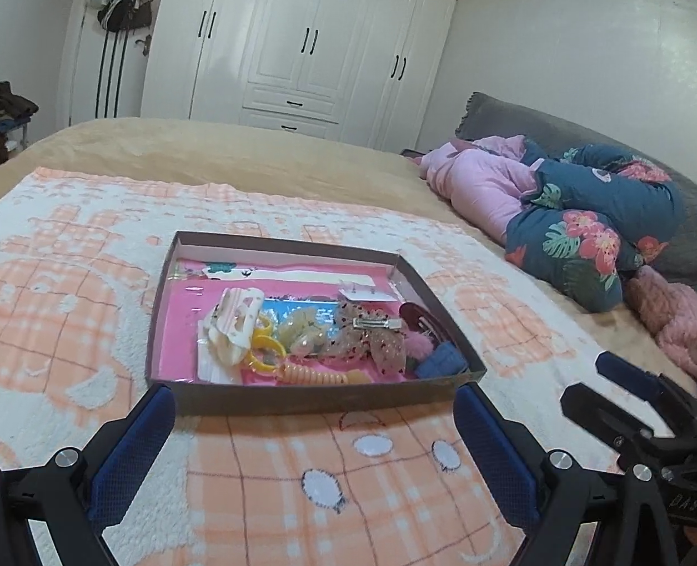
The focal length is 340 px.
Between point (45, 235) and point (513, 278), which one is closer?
point (45, 235)

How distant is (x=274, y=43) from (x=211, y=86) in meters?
0.58

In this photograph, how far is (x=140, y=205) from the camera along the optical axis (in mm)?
470

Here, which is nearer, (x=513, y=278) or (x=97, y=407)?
(x=97, y=407)

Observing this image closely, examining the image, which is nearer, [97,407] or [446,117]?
[97,407]

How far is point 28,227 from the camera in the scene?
0.32m

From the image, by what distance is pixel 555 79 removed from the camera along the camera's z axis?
5.222 feet

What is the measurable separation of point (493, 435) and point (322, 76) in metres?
2.85

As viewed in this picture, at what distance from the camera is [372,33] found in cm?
226.6

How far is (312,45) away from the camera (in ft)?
7.20

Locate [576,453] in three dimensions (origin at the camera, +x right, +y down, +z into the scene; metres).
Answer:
(0.253, 0.178, 0.275)

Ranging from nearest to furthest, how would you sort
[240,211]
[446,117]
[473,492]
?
[473,492]
[240,211]
[446,117]

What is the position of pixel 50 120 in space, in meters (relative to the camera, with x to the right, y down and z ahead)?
(-2.611, -1.529, 1.926)

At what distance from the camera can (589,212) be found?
0.69 metres

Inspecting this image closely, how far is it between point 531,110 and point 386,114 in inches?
53.63

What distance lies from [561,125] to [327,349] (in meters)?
1.96

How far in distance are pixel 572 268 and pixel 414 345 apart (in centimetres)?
57.6

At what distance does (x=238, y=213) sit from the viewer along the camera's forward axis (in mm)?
530

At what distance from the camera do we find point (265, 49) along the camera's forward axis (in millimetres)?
2100

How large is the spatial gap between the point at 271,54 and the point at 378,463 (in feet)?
8.98

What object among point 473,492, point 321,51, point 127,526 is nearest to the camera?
point 127,526

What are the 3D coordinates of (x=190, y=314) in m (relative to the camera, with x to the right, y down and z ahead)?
(-0.153, 0.030, 0.309)

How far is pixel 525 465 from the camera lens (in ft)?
0.22
